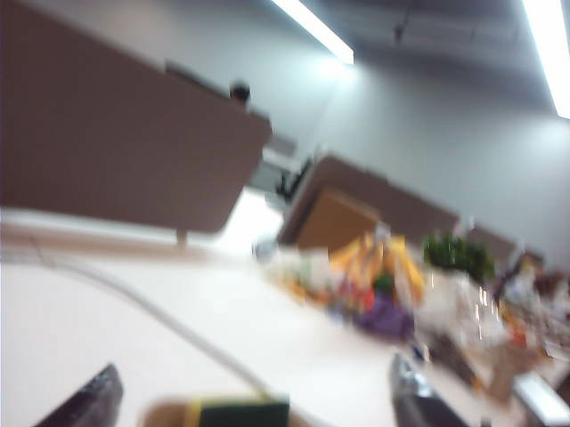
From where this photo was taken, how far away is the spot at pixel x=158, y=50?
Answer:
339.6 centimeters
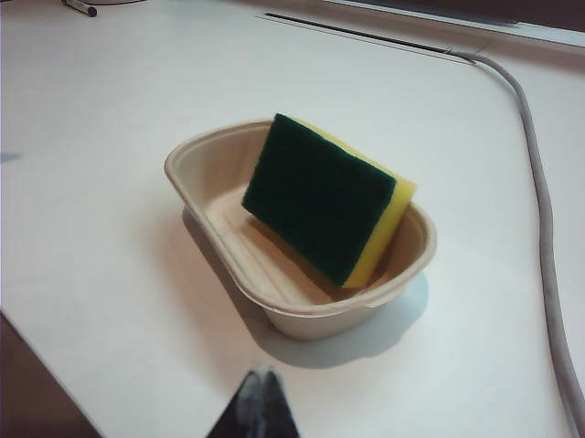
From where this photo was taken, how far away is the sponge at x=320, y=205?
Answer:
24.3 centimeters
